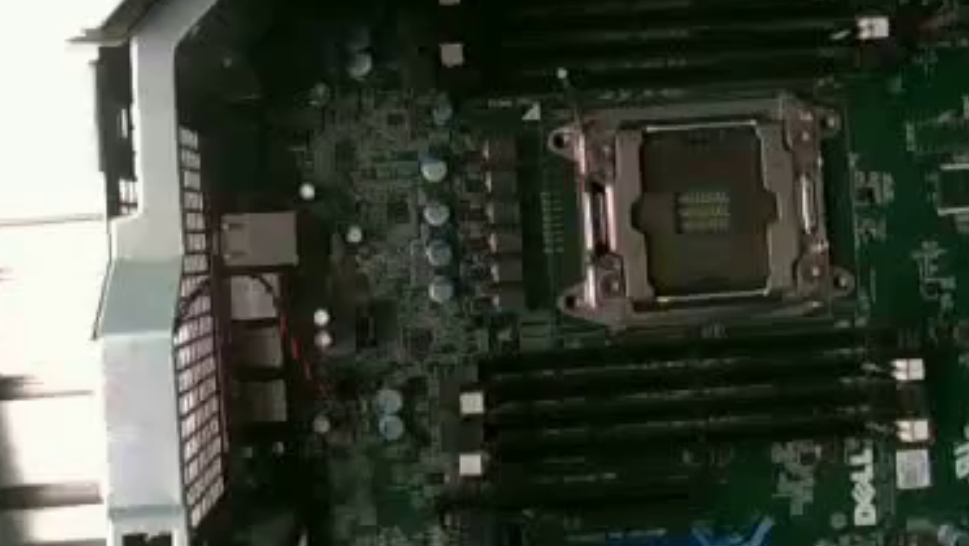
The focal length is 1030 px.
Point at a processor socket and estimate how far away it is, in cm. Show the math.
Pixel: (702, 198)
Edges: (584, 221), (822, 201)
Span in pixels = sqrt((822 - 584)**2 + (221 - 201)**2) = 239 px
Real span ~ 8.3 cm
Depth = focal length * real span / span in pixels = 1030 * 8.3 / 239 = 35.8 cm
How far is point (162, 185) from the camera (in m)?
0.22
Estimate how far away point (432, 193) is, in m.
0.36
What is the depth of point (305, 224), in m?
0.35
